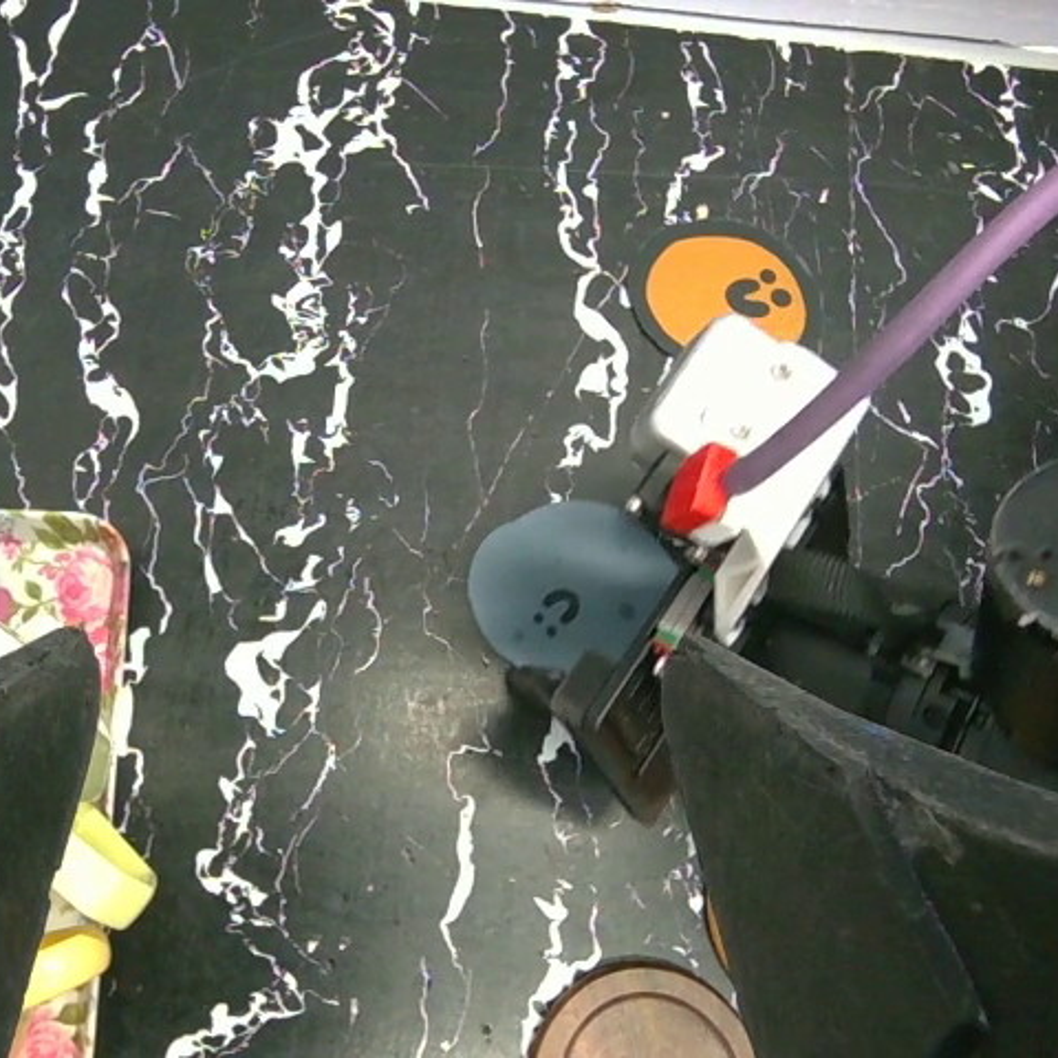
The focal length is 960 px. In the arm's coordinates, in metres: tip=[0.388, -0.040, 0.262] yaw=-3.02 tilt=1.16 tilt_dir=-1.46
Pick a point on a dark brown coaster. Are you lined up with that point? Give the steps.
Dark brown coaster: pixel (640, 1012)
Where the gripper would land if lowered vertically: (360, 753)
Error right in the picture ≈ 0.106 m
Error up in the picture ≈ -0.096 m
Picture right, in the arm's axes = (cos(yaw), sin(yaw)) = (cos(-3.02), sin(-3.02)) = (-0.993, -0.121)
Picture up, in the arm's axes = (-sin(yaw), cos(yaw)) = (0.121, -0.993)
Move = error right × picture right + error up × picture up = 0.106 × (-0.993, -0.121) + (-0.096) × (0.121, -0.993) = (-0.117, 0.083) m
New position = tip + move = (0.388, -0.040) + (-0.117, 0.083) = (0.271, 0.043) m
Distance to move = √((-0.117)² + 0.083²) = 0.143 m
Lined up (within 0.02 m)? 0.143 ≥ 0.02, so no
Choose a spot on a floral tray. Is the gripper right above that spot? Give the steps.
Floral tray: pixel (56, 556)
Where the gripper would land if lowered vertically: (360, 753)
Error right in the picture ≈ -0.128 m
Error up in the picture ≈ 0.079 m
Picture right, in the arm's axes = (cos(yaw), sin(yaw)) = (cos(-3.02), sin(-3.02)) = (-0.993, -0.121)
Picture up, in the arm's axes = (-sin(yaw), cos(yaw)) = (0.121, -0.993)
Move = error right × picture right + error up × picture up = -0.128 × (-0.993, -0.121) + 0.079 × (0.121, -0.993) = (0.137, -0.063) m
New position = tip + move = (0.388, -0.040) + (0.137, -0.063) = (0.525, -0.103) m
Distance to move = √(0.137² + (-0.063)²) = 0.151 m
Lined up (within 0.02 m)? 0.151 ≥ 0.02, so no
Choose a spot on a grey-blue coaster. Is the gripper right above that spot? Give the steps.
Grey-blue coaster: pixel (569, 571)
Where the gripper would land if lowered vertically: (360, 753)
Error right in the picture ≈ 0.087 m
Error up in the picture ≈ 0.075 m
Picture right, in the arm's axes = (cos(yaw), sin(yaw)) = (cos(-3.02), sin(-3.02)) = (-0.993, -0.121)
Picture up, in the arm's axes = (-sin(yaw), cos(yaw)) = (0.121, -0.993)
Move = error right × picture right + error up × picture up = 0.087 × (-0.993, -0.121) + 0.075 × (0.121, -0.993) = (-0.077, -0.085) m
New position = tip + move = (0.388, -0.040) + (-0.077, -0.085) = (0.311, -0.125) m
Distance to move = √((-0.077)² + (-0.085)²) = 0.115 m
Lined up (within 0.02 m)? 0.115 ≥ 0.02, so no
